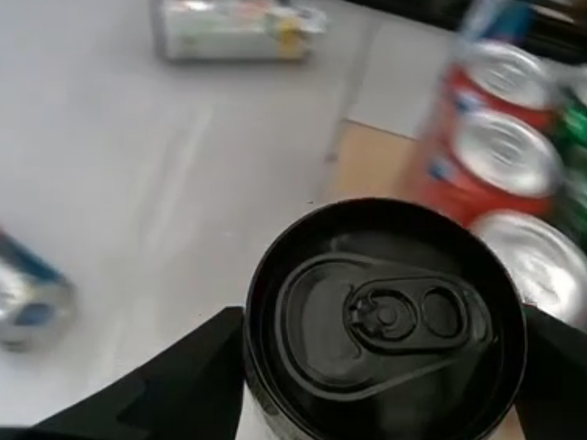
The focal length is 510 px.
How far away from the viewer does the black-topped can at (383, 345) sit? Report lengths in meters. Approximately 0.088 meters.
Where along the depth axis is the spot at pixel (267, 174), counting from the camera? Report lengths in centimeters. 43.8 centimeters or so.
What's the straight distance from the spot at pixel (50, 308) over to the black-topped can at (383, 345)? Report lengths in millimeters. ~280 millimeters
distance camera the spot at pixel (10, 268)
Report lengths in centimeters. Around 29.9 centimeters.
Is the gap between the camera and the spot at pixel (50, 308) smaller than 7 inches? No
